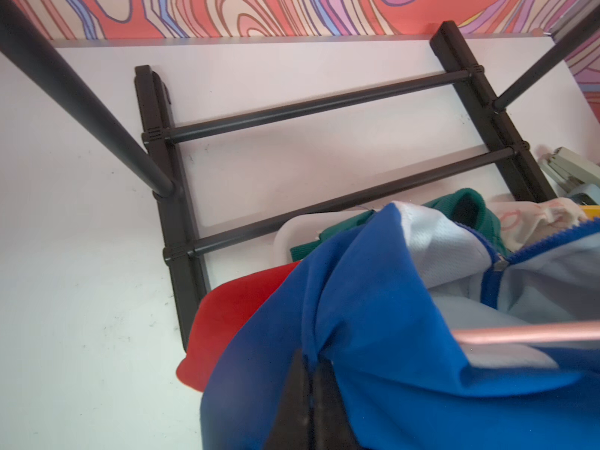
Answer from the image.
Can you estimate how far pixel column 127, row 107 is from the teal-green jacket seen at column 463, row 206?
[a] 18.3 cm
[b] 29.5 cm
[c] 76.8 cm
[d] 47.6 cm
[d]

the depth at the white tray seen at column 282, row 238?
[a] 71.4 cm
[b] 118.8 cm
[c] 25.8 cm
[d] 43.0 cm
[c]

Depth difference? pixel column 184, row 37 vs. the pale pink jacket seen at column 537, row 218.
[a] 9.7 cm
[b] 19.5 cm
[b]

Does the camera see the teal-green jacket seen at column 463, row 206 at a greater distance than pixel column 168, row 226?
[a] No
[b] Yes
[a]

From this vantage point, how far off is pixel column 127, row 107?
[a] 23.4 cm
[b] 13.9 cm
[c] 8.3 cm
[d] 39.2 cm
[d]

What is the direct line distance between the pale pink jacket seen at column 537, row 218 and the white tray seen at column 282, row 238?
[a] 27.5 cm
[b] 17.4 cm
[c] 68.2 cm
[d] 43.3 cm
[a]

